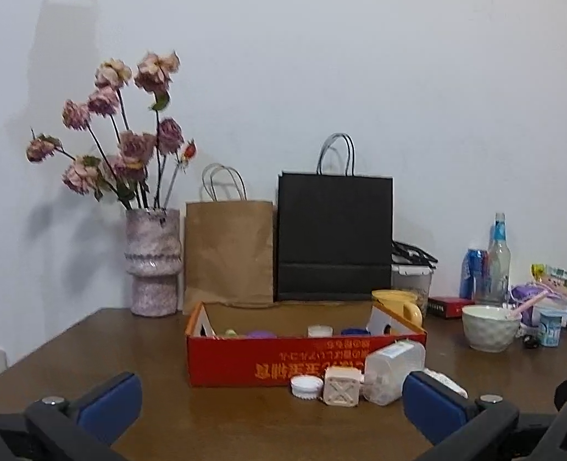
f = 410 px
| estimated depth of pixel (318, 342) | 51.7 cm. |
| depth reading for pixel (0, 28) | 93.2 cm. |
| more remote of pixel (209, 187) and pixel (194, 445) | Pixel (209, 187). |
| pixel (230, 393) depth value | 48.8 cm. |
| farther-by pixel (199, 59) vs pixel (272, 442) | 60.9 cm. |
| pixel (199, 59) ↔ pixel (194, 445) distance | 91.3 cm. |
